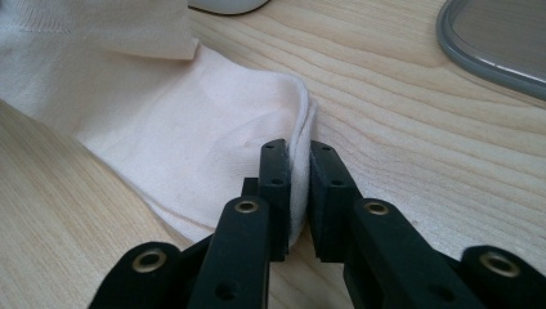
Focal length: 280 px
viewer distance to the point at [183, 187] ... 4.0 inches
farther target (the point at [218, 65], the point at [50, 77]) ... the point at [218, 65]
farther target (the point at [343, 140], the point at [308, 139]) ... the point at [343, 140]
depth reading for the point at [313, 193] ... 3.3 inches
